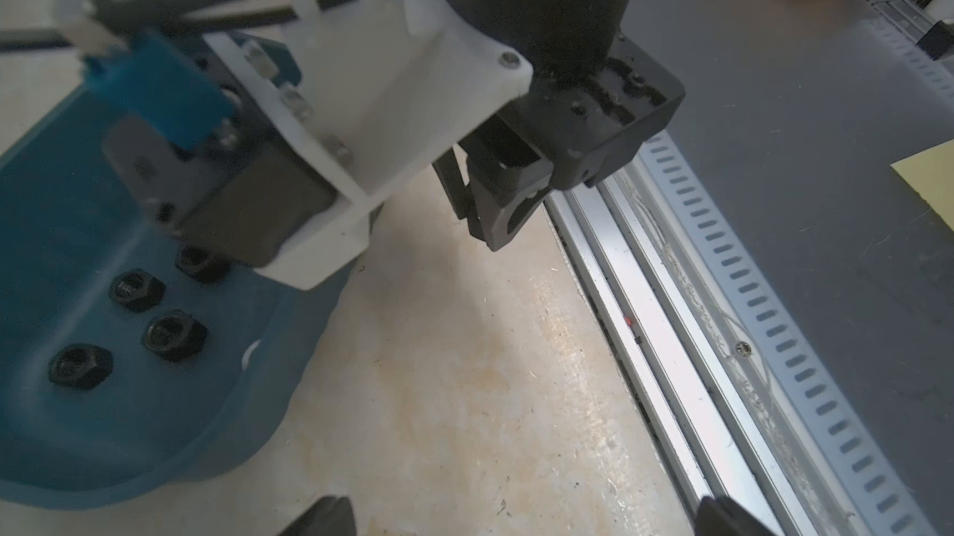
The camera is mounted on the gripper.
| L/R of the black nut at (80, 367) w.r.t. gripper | left |
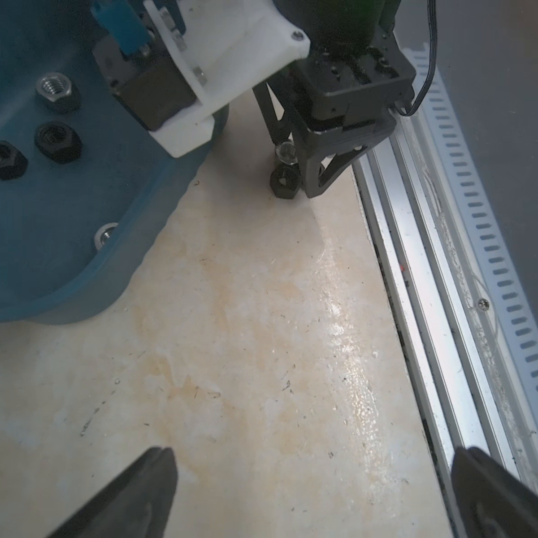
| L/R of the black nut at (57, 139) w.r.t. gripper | left |
